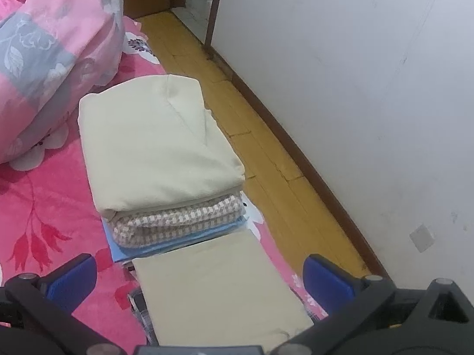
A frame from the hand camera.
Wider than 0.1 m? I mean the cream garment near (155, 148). Yes
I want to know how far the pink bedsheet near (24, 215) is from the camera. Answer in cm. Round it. 61 cm
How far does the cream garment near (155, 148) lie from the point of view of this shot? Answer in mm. 492 mm
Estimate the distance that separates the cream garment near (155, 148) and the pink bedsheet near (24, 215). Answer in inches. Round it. 14 in
